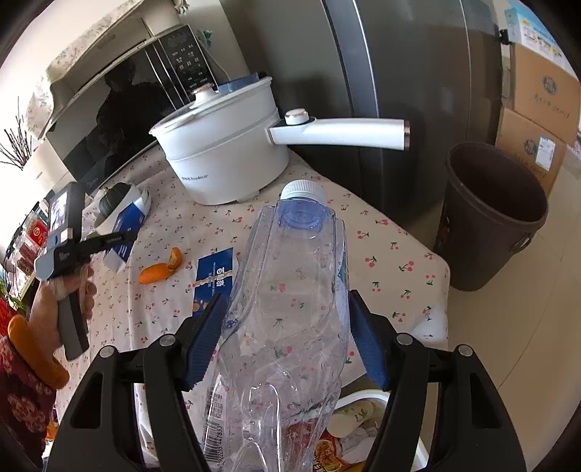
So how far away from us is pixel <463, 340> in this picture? 35.8 centimetres
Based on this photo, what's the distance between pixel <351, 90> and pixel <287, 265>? 36.0 centimetres
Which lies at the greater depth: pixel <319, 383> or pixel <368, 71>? Pixel <368, 71>
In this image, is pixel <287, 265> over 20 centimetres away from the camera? No
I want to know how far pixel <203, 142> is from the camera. 28.3 centimetres
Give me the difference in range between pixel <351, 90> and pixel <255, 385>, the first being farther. 23.7 centimetres
